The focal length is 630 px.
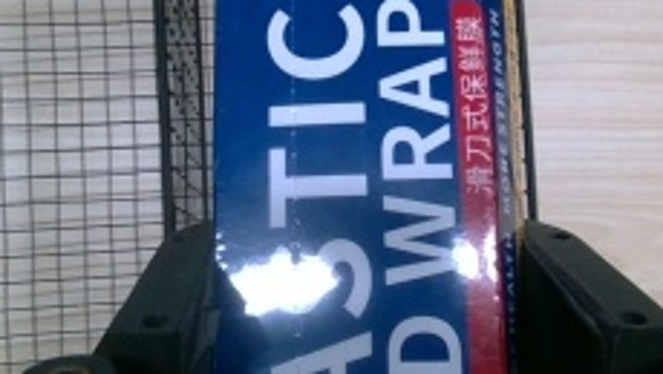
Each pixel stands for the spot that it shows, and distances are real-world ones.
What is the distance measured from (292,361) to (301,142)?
0.030m

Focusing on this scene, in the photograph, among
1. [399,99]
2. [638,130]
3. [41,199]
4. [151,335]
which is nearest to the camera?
[151,335]

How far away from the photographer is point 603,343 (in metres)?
0.071

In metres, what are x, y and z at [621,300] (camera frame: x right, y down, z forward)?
(0.035, 0.014, 0.076)

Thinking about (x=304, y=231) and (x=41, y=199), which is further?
(x=41, y=199)

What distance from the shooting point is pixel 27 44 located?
344mm

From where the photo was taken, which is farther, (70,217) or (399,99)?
(70,217)

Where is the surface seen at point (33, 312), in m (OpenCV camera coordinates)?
(-0.164, 0.069, 0.332)

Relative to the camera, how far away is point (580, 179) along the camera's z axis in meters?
0.371

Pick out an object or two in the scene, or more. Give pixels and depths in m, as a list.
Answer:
- long blue plastic wrap box (361, 214): 0.086 m

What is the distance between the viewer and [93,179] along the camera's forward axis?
0.342 m

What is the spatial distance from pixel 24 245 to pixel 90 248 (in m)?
0.036

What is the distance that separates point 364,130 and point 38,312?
12.01 inches

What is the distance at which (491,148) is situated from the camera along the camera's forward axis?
0.287 feet

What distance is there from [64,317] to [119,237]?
5.4 centimetres

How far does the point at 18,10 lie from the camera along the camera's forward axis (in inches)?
13.57

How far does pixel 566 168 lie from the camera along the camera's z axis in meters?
0.371

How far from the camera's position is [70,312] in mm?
335
